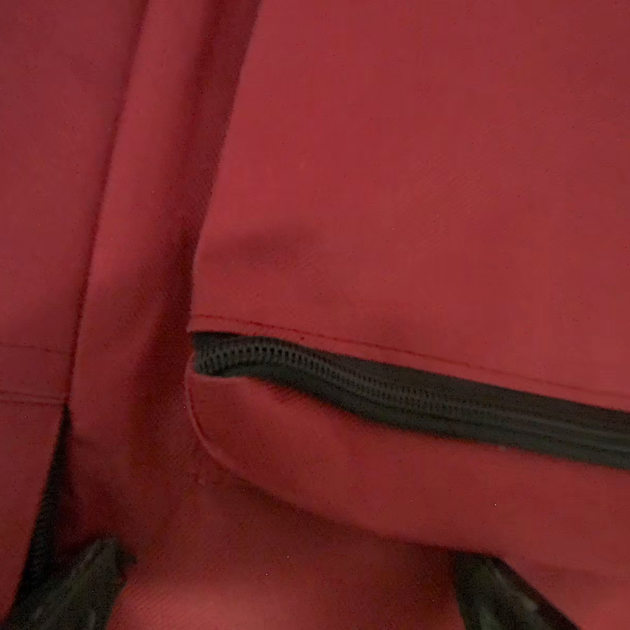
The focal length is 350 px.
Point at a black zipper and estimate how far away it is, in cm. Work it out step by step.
Location: (400, 397)
Endpoints: (492, 443), (503, 388)
Size in the image = sqrt((503 - 492)^2 + (443 - 388)^2) = 56 px
Real size: about 1.3 cm
Distance from the camera = focal length * real size / size in the image = 350 * 1.3 / 56 = 8.1 cm
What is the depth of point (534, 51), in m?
0.092
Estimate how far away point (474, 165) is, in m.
0.090
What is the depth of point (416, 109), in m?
0.090
